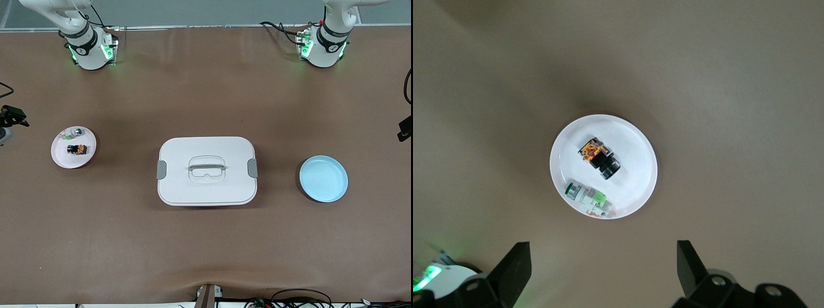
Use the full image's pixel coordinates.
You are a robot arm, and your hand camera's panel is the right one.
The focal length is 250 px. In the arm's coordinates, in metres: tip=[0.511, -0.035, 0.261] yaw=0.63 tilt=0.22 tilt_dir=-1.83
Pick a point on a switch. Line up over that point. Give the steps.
Switch: at (599, 157)
Where the gripper would land: (638, 152)
Offset right in the image ≈ -0.061 m
Offset up in the image ≈ -0.005 m
Image right, in the arm's axes = (cos(yaw), sin(yaw)) = (cos(0.63), sin(0.63)) = (0.808, 0.589)
Image up, in the arm's axes = (-sin(yaw), cos(yaw)) = (-0.589, 0.808)
Move = offset right × image right + offset up × image up = -0.061 × (0.808, 0.589) + (-0.005) × (-0.589, 0.808) = (-0.046, -0.040) m
Goal = tip + move = (0.511, -0.035) + (-0.046, -0.040) = (0.465, -0.075) m
Distance to move = √((-0.046)² + (-0.040)²) = 0.061 m
Already lined up (within 0.02 m)? 0.061 ≥ 0.02, so no
